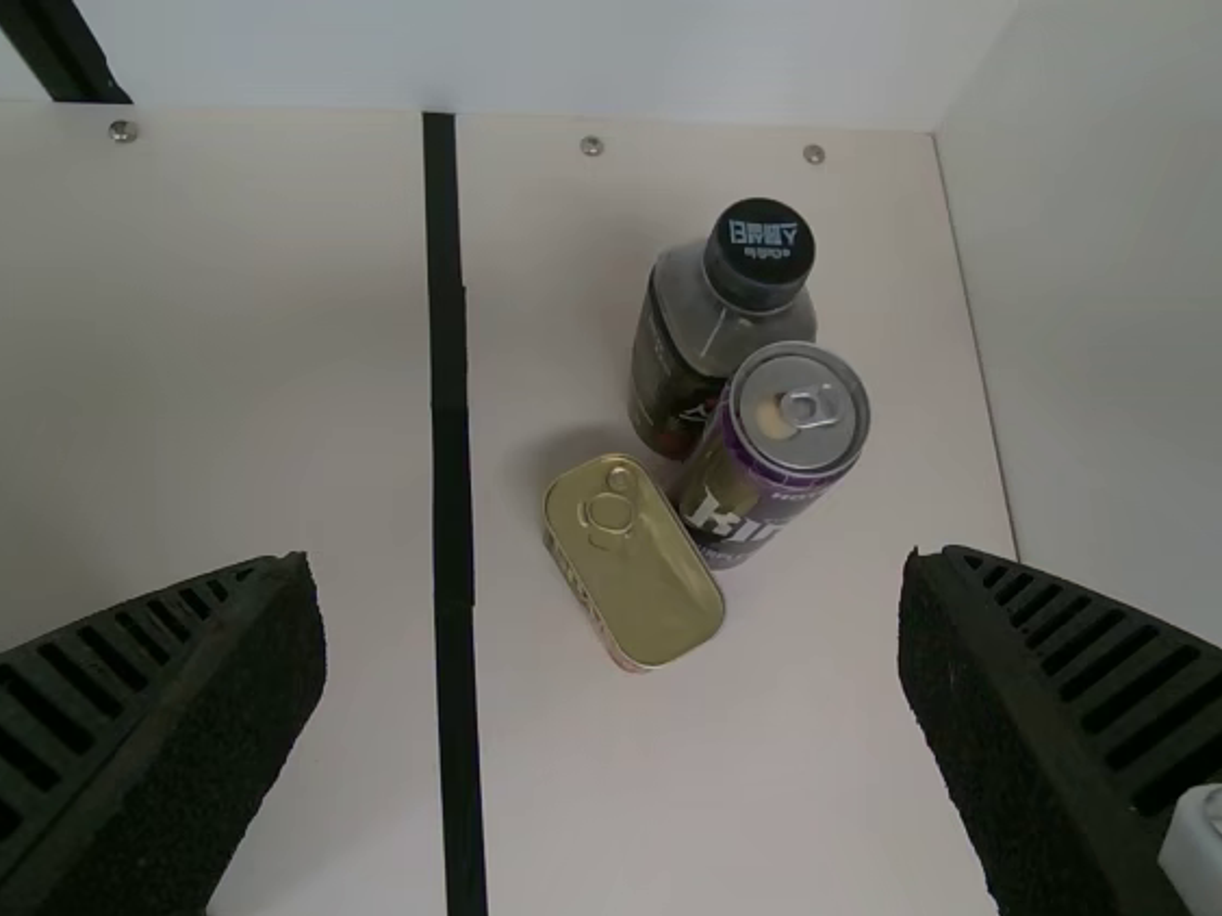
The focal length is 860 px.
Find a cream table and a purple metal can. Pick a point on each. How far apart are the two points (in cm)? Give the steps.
Cream table: pixel (739, 869), depth ≈ 41.3 cm
Purple metal can: pixel (747, 480), depth ≈ 32.6 cm
Offset in the image plane ≈ 18.5 cm
Depth offset = 41.3 − 32.6 = 8.7 cm
Straight-line distance = √(offset in the image plane² + depth offset²) = √(18.5² + 8.7²) = 20.4 cm
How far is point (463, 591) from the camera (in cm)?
42.7
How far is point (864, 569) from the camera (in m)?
0.468
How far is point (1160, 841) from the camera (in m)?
0.065
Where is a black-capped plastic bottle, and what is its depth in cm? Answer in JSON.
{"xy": [680, 361], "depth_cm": 35.7}
